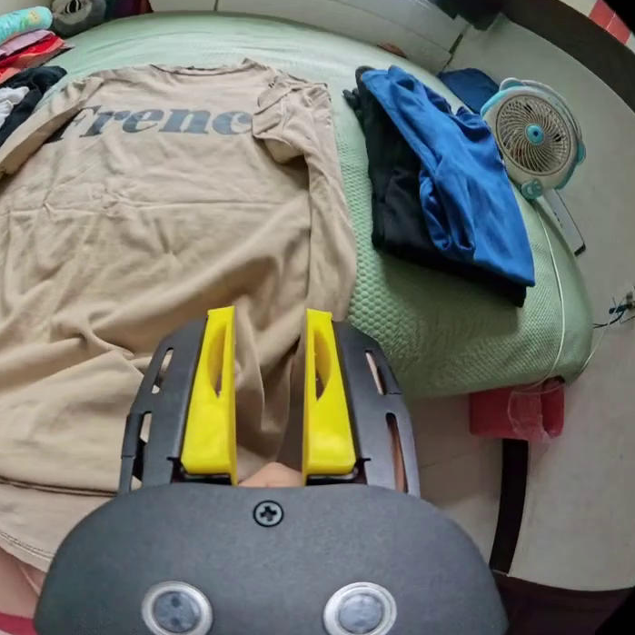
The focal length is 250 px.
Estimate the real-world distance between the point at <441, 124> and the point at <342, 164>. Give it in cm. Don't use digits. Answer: Sixteen centimetres
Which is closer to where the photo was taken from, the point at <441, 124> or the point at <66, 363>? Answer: The point at <66, 363>
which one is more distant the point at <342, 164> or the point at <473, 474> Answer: The point at <473, 474>
